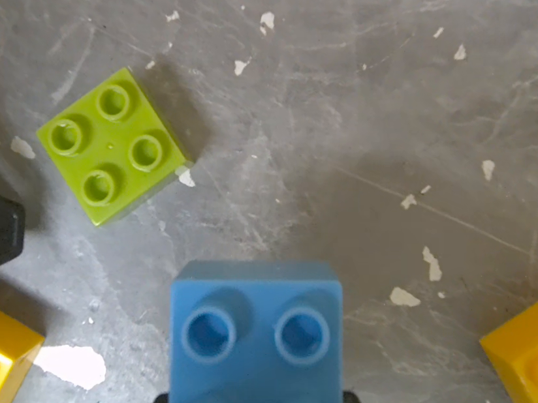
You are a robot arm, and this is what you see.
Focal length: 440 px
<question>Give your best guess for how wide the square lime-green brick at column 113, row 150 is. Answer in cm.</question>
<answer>Roughly 3.2 cm.</answer>
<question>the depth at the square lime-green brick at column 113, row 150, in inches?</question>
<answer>It's 5.0 in away.</answer>
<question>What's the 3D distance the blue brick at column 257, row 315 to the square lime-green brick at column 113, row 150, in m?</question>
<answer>Roughly 0.069 m in a straight line.</answer>
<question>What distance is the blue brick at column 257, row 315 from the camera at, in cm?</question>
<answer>7.8 cm or so.</answer>
